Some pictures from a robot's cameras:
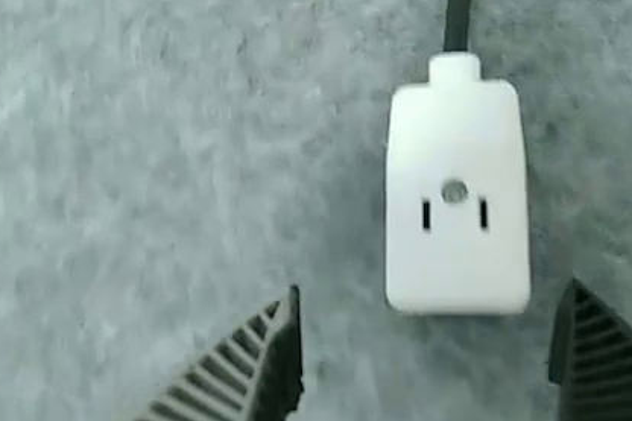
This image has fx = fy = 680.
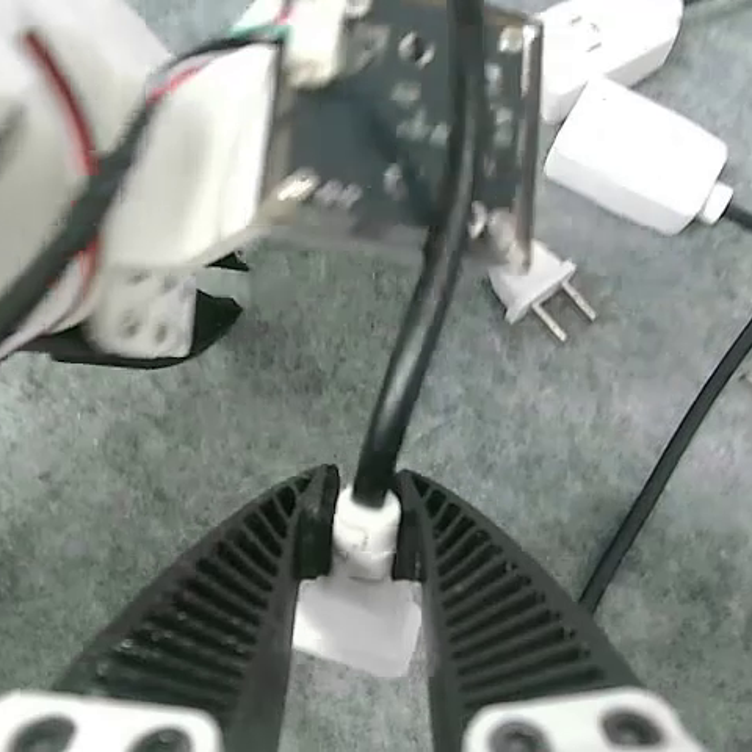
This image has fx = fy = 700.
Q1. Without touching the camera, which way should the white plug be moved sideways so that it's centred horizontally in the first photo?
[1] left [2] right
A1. 1

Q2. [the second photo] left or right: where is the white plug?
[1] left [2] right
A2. 2

